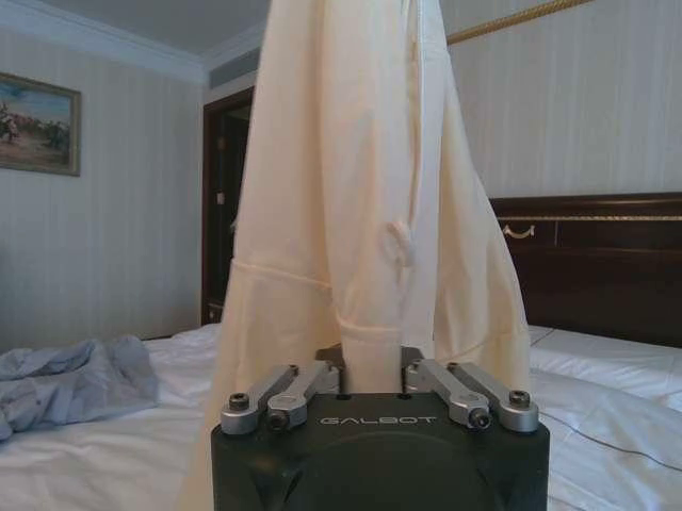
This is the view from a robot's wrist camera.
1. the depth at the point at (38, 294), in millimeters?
Estimated at 2901 millimeters.
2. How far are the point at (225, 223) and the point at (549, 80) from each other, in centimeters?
They're about 275.3 centimeters apart.
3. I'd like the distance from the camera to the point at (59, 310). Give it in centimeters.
The camera is 299.1 centimeters from the point at (59, 310).
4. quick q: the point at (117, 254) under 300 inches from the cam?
yes
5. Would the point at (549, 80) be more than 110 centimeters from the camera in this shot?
yes
